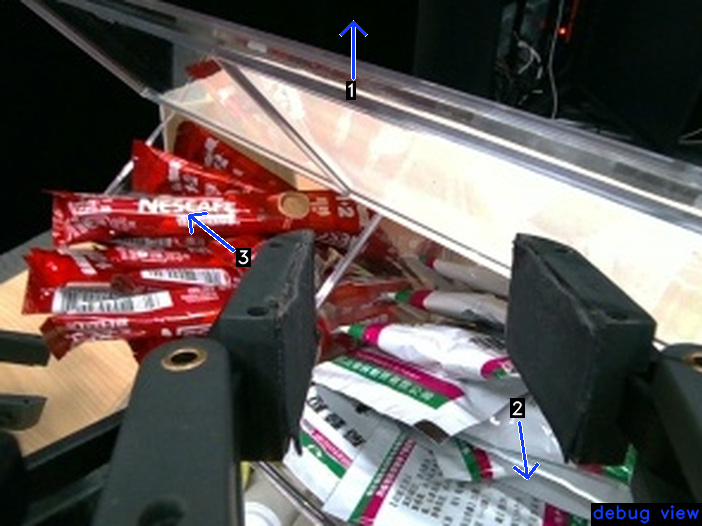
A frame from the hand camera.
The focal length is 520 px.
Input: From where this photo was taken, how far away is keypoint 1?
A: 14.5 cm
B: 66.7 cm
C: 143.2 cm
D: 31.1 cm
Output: C: 143.2 cm
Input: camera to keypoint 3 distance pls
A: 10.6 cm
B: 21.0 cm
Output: B: 21.0 cm
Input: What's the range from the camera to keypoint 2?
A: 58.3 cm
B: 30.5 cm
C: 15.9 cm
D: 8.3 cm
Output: C: 15.9 cm
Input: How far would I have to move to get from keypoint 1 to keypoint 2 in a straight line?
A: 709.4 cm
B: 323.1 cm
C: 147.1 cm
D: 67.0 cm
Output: C: 147.1 cm
